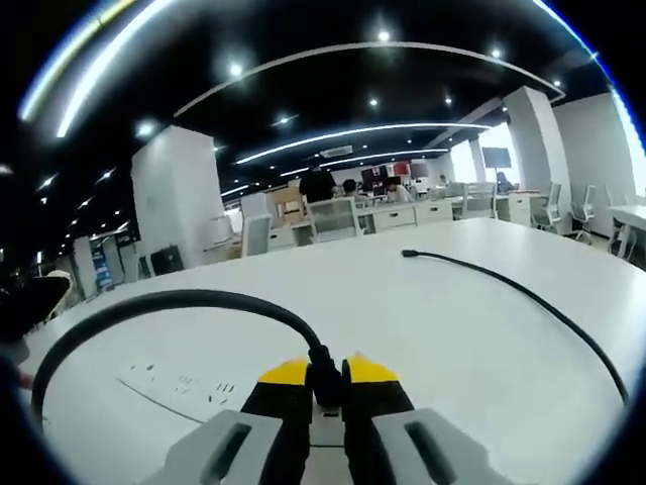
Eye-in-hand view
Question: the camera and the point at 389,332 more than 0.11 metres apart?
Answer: yes

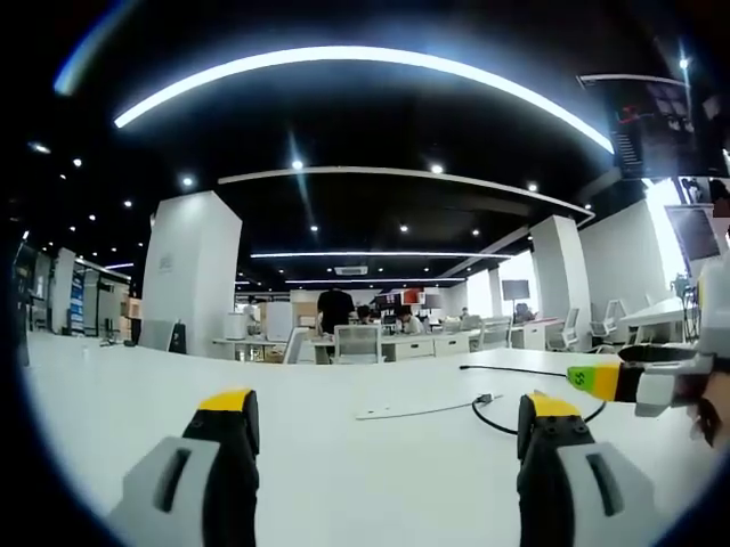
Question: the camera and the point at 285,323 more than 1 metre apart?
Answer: yes

